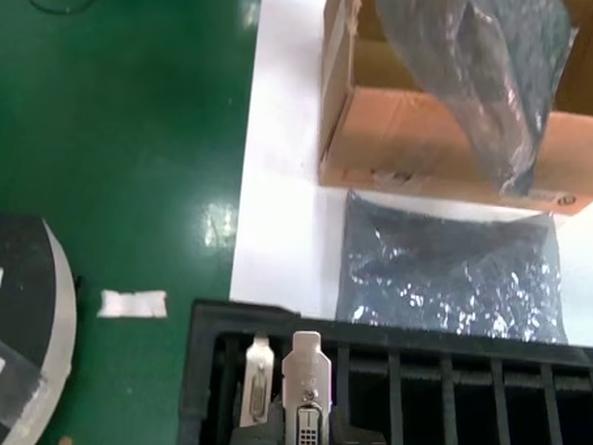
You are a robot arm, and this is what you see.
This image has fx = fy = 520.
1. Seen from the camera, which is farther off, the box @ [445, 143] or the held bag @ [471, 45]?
The box.
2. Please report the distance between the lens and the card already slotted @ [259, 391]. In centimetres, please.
33.1 centimetres.
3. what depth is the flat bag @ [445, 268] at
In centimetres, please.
52.9 centimetres.
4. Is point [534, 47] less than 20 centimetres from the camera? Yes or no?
No.
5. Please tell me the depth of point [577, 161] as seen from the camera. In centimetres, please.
50.7 centimetres.
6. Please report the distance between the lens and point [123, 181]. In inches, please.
51.7 inches.
